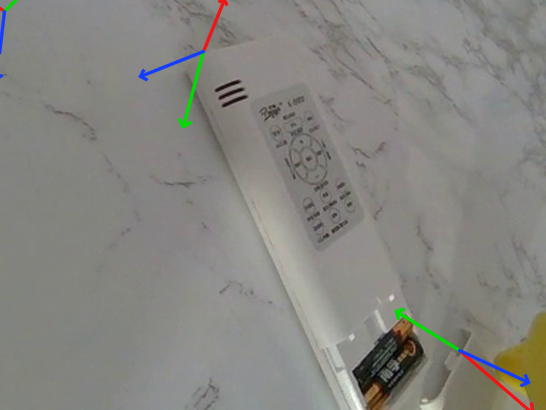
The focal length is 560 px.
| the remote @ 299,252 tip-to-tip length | 15.2 cm |
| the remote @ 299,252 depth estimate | 20.1 cm |
